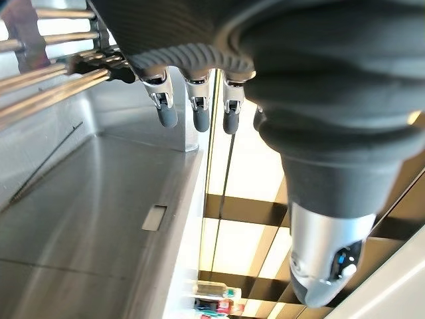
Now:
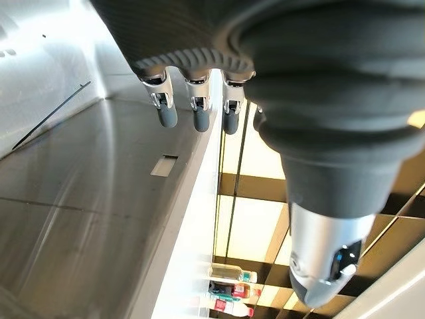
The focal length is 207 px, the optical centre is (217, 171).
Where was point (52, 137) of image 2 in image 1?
[46, 185]
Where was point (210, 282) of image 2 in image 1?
[196, 299]
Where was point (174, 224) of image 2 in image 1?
[164, 286]
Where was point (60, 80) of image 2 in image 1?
[54, 126]
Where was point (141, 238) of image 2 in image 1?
[134, 302]
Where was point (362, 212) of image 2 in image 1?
on the gripper
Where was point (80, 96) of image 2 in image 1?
[73, 137]
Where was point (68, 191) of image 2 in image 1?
[66, 249]
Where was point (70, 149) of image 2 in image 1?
[65, 199]
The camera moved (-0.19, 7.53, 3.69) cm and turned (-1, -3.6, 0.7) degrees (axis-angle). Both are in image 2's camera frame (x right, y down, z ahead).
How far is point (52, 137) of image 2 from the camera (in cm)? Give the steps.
Match in image 1: (46, 185)
Lens distortion: small
Without the rotation = (46, 185) rotated by (1, 3.6, -0.7) degrees = (67, 183)
Parallax in y = 183 − 137 = 46 px
Pixels from centre = 183 − 171 = 12 px
Depth = (focal length × move down − pixels from centre × move ahead) / parallax = (207 × 7.53 − 12 × 3.69) / 46 = (1558.71 − 44.28) / 46 = 1514.43 / 46 = 32.9 cm
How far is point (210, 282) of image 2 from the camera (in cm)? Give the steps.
Match in image 1: (196, 299)
Lens distortion: small
Without the rotation = (196, 299) rotated by (1, 3.6, -0.7) degrees = (211, 294)
Parallax in y = 294 − 282 = 12 px
Pixels from centre = 294 − 171 = 123 px
Depth = (focal length × move down − pixels from centre × move ahead) / parallax = (207 × 7.53 − 123 × 3.69) / 12 = (1558.71 − 453.87) / 12 = 1104.84 / 12 = 92.1 cm
